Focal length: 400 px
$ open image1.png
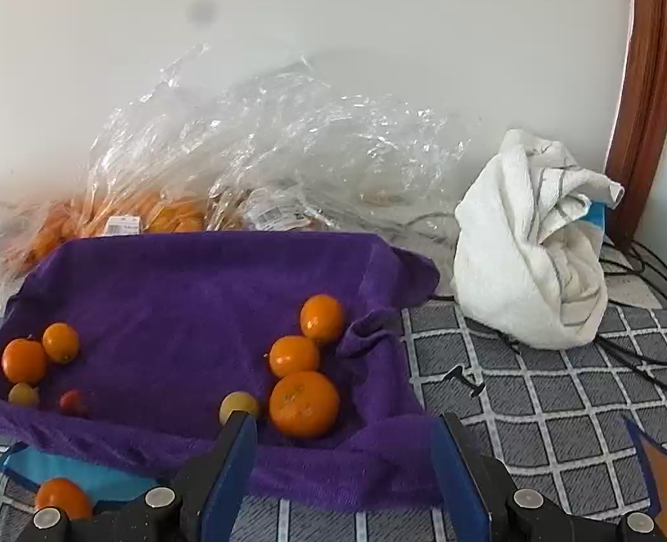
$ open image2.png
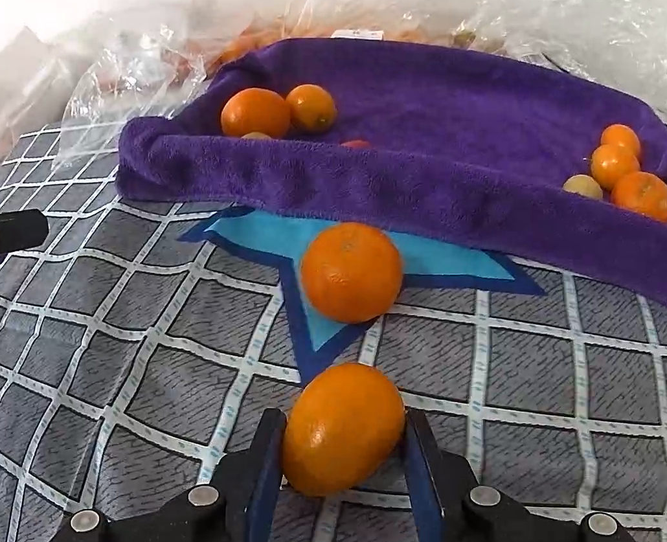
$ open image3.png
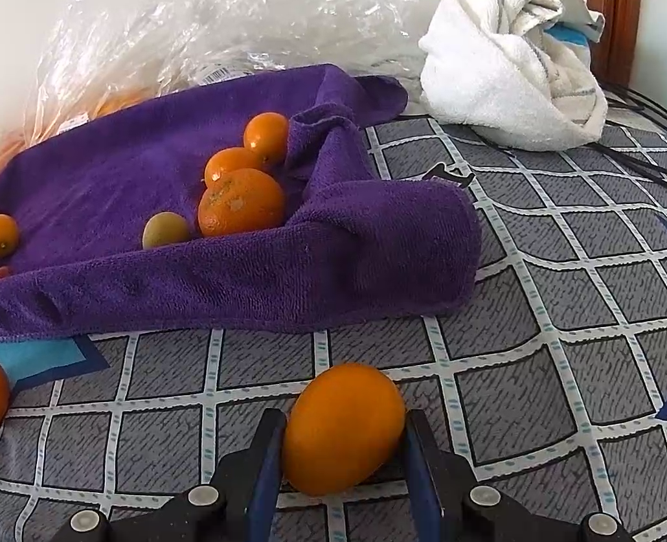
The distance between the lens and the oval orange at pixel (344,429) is 10 cm.
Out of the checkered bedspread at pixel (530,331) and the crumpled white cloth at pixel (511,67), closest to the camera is the checkered bedspread.
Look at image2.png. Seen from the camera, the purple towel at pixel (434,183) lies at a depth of 17 cm.
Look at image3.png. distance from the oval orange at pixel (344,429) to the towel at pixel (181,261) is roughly 9 cm
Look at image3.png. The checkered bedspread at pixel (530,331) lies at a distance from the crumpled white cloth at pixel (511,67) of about 16 cm.
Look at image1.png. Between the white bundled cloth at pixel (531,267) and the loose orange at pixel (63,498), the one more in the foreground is the loose orange.
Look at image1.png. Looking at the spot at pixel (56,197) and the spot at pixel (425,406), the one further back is the spot at pixel (56,197).
